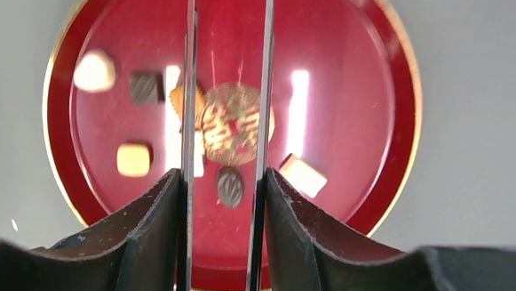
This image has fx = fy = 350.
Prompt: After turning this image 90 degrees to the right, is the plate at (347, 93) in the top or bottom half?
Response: bottom

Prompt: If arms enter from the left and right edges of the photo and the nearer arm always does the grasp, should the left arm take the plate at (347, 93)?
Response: no

